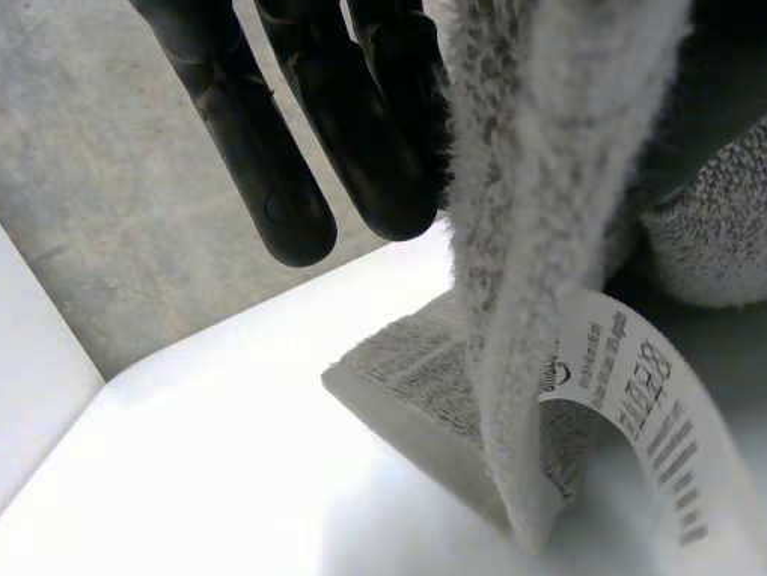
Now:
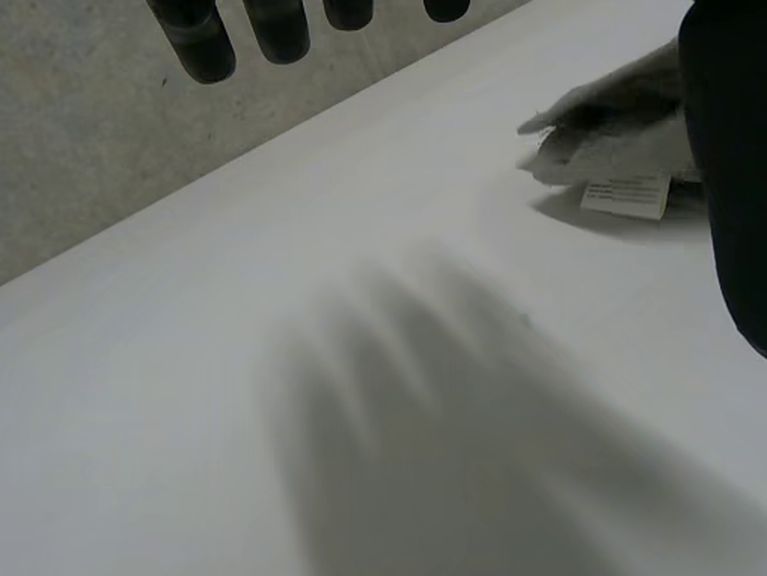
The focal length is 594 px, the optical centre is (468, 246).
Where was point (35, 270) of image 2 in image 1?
[245, 313]
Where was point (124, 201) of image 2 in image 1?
[326, 257]
